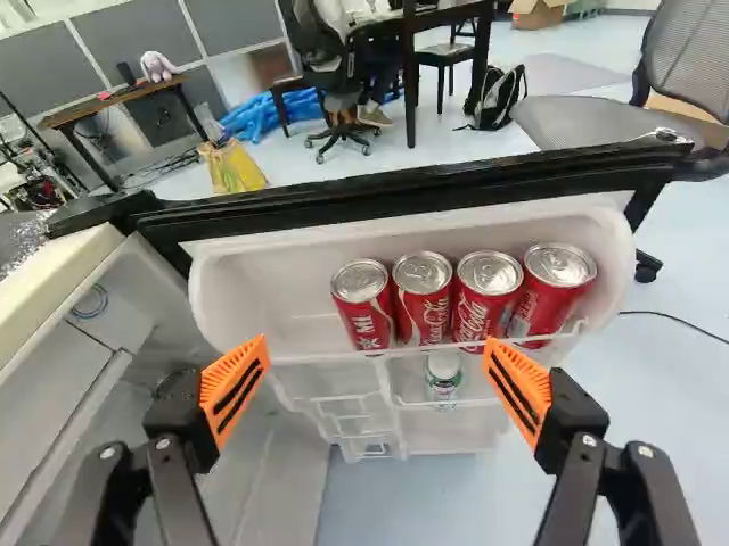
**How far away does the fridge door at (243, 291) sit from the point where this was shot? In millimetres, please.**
about 293mm

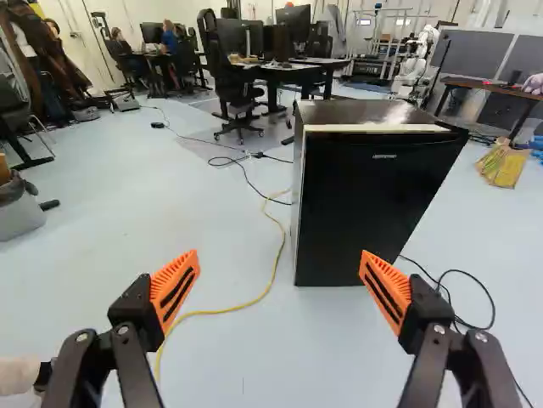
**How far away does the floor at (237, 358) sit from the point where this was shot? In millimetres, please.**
about 824mm

